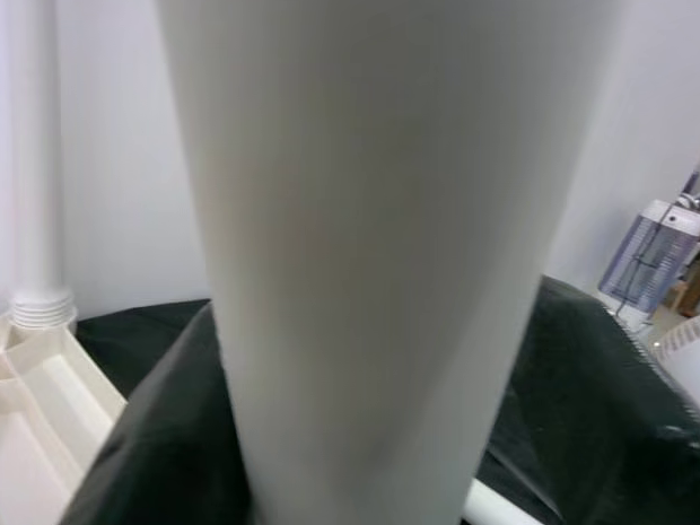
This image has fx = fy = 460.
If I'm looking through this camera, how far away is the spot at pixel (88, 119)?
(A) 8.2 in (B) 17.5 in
B
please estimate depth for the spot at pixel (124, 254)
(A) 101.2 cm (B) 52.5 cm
B
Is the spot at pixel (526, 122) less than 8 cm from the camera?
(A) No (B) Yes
B
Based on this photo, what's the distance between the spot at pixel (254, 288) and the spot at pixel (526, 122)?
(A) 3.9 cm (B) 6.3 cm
A
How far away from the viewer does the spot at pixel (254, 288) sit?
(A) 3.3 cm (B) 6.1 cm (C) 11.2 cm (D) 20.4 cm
B
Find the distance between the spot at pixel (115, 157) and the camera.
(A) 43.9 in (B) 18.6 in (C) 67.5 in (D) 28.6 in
B
